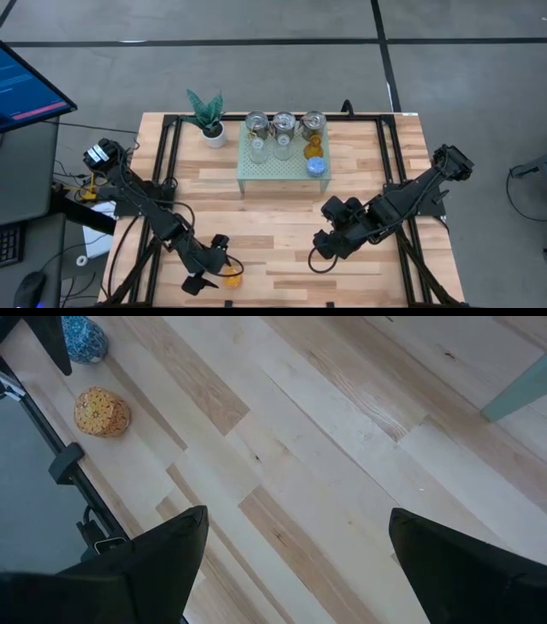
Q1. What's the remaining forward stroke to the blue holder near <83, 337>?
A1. Approximately 311 mm.

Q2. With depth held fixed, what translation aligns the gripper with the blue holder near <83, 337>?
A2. Left 266 mm / up 95 mm.

